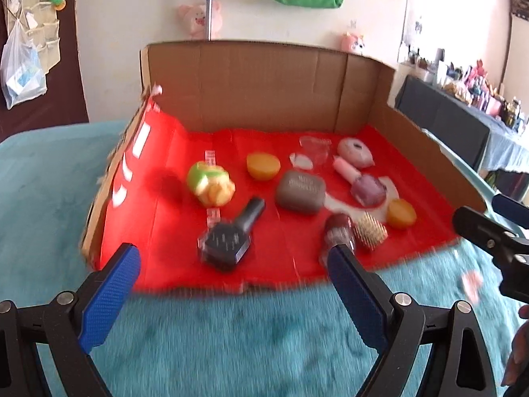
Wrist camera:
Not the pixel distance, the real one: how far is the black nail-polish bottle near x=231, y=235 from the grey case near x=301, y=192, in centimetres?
Somewhere around 8.6 centimeters.
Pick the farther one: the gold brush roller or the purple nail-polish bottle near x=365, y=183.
The purple nail-polish bottle lies farther out.
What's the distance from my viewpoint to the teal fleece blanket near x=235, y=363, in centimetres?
The camera is 12.8 centimeters from the teal fleece blanket.
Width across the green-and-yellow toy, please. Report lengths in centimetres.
I'd say 3.8 centimeters.
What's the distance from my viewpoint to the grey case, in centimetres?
I'd say 23.2 centimeters.
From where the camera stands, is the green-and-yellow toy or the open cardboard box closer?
The green-and-yellow toy is the nearer one.
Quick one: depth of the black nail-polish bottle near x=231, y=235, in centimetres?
That's 18.8 centimeters.
